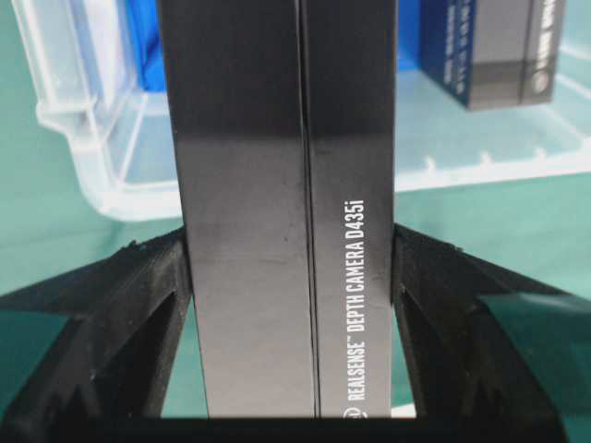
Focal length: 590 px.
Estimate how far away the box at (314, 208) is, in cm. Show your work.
Real size ≈ 5.2 cm
Opposite edges: (182, 208), (391, 208)
Size in the image = 391 − 182 = 209 px
Depth = focal length × real size ÷ size in the image = 590 × 5.2 ÷ 209 = 14.7 cm
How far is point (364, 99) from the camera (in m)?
0.136
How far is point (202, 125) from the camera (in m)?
0.136
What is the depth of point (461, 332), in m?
0.107
